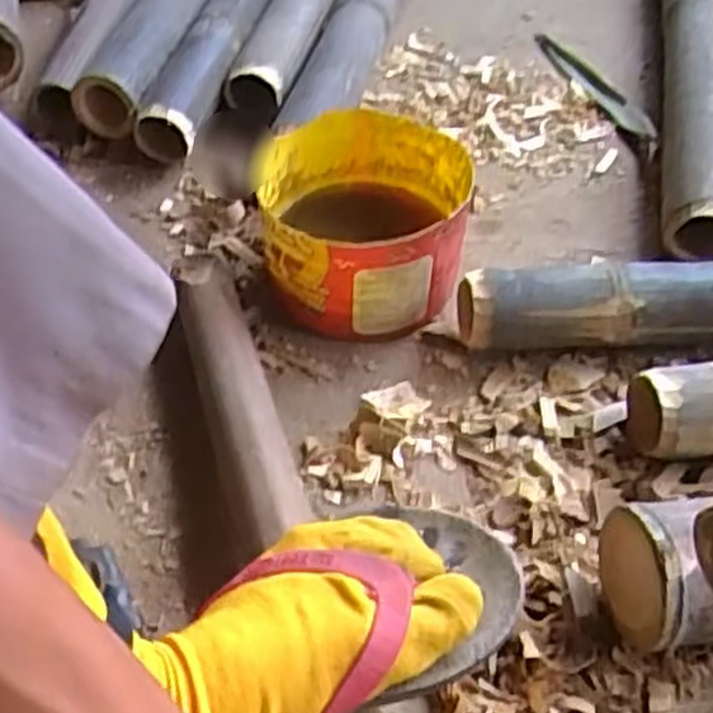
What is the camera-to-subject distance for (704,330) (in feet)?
2.01

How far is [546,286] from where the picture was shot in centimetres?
61.0

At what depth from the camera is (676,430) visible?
1.799 ft

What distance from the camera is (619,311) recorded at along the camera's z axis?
60.1cm

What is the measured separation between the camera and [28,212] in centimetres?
29.8

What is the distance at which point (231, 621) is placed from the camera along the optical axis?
1.359ft

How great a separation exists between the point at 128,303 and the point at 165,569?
26.3cm

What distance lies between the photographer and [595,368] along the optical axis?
63.6 cm

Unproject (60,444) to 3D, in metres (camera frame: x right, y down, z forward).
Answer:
(-0.108, 0.032, 0.330)

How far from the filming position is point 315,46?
771mm

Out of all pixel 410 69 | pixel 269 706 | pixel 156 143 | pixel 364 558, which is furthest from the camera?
pixel 410 69

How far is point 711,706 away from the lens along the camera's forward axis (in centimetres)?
49.5

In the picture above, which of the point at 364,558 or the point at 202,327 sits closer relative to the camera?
the point at 364,558

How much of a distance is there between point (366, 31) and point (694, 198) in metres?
0.30

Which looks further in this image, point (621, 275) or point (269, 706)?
point (621, 275)

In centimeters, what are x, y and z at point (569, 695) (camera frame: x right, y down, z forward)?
(11.0, 17.6, 48.3)

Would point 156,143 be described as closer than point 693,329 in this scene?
No

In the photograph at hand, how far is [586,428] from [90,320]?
1.227 ft

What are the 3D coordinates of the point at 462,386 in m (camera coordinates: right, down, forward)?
(0.072, 0.020, 0.628)

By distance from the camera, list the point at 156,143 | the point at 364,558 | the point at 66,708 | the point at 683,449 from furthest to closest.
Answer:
the point at 156,143 > the point at 683,449 > the point at 364,558 > the point at 66,708

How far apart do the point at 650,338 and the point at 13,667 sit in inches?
18.84

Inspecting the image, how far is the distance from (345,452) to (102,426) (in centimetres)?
16.6

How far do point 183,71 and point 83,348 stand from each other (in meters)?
0.55
